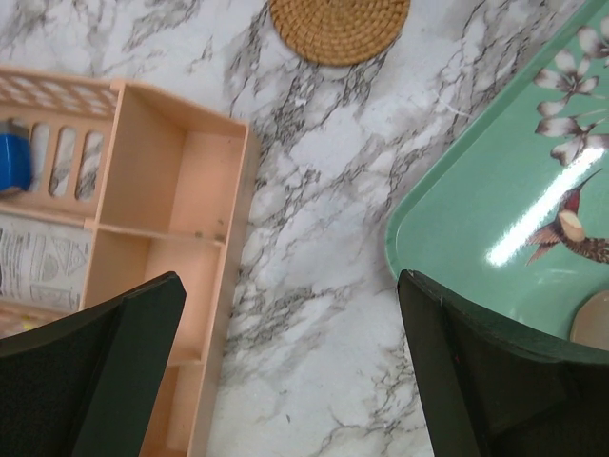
* **camera range to the spot at pixel (383, 256):** 27.9 cm.
* **sensor-to-spot at pixel (297, 315) distance:** 28.3 cm.
* **sensor-to-spot at pixel (434, 211) distance:** 27.3 cm.
